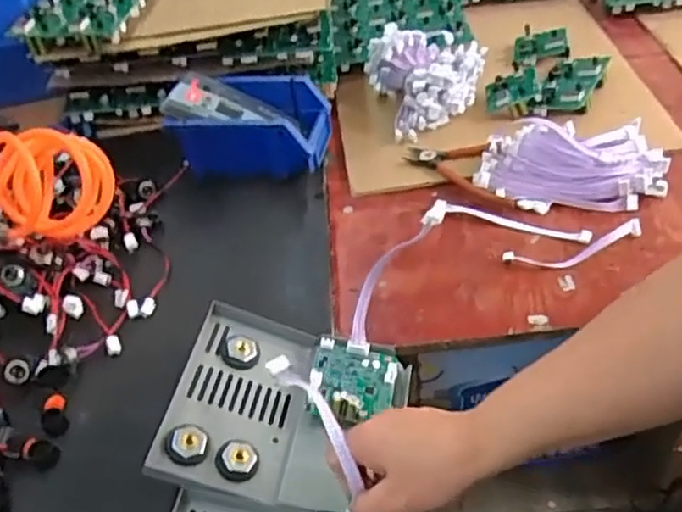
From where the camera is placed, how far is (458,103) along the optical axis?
2.793 ft

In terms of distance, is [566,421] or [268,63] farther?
[268,63]

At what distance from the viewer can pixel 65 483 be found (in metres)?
0.52

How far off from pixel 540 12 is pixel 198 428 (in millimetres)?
844

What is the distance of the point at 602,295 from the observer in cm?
62.5

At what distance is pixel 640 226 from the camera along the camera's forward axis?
67.0cm

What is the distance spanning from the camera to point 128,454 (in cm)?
55.0

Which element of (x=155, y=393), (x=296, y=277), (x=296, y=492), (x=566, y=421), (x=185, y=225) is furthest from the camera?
(x=185, y=225)

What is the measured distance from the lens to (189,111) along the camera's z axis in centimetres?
74.7

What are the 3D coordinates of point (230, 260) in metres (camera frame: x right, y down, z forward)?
(-0.110, 0.006, 0.692)

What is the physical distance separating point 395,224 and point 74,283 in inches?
12.94

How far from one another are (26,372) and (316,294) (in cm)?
25.9

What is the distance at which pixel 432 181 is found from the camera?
0.77 m

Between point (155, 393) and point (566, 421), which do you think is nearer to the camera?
point (566, 421)

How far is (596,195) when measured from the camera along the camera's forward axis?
714 mm

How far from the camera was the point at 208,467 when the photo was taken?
463mm

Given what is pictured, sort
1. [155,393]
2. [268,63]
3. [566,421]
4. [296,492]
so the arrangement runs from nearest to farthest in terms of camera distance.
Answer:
[566,421]
[296,492]
[155,393]
[268,63]

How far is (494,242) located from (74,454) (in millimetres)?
438

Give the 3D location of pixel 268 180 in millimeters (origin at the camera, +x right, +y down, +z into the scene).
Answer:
(-80, -82, 769)

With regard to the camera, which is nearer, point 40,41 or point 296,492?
point 296,492

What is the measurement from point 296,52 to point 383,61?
114 mm

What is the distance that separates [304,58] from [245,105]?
116 mm

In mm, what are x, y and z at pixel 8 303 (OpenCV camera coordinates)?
(-298, 44, 619)
